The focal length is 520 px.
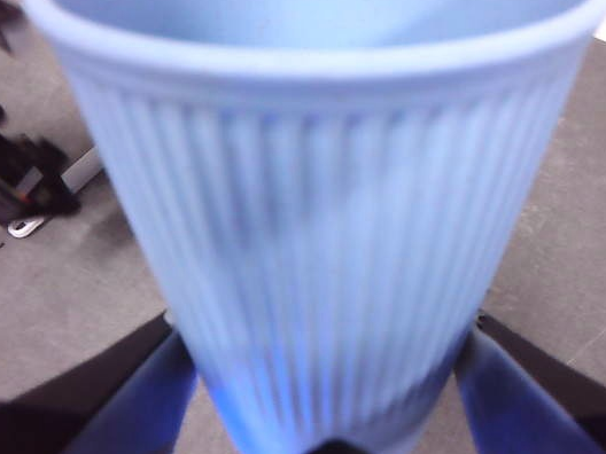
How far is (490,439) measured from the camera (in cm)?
10.4

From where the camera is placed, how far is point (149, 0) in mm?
85

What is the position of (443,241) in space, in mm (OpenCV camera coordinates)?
(18, 2, 64)

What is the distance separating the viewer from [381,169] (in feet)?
0.177

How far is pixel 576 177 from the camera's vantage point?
0.520 metres

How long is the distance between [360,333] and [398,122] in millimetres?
35

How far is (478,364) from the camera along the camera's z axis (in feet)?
0.351

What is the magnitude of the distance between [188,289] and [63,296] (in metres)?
0.378

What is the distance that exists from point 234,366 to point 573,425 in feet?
0.173

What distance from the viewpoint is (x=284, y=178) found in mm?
55

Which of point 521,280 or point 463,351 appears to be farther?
point 521,280

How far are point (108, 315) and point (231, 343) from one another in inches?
14.03

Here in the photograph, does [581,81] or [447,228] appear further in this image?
[581,81]

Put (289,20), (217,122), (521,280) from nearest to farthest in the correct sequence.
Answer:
(217,122) < (289,20) < (521,280)

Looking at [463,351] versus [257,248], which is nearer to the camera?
[257,248]

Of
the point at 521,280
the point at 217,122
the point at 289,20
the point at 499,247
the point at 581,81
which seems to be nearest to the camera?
the point at 217,122

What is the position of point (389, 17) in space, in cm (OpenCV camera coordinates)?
(1.7, -4.1, 9.9)

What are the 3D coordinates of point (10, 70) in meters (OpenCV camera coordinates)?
(-0.302, -0.163, 0.549)

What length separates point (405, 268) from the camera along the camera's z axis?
6.6cm

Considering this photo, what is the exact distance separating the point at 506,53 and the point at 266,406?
2.74 inches

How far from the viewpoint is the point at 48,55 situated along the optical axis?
56.7 centimetres

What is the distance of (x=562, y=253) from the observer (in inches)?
18.31

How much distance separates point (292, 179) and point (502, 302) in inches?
16.56
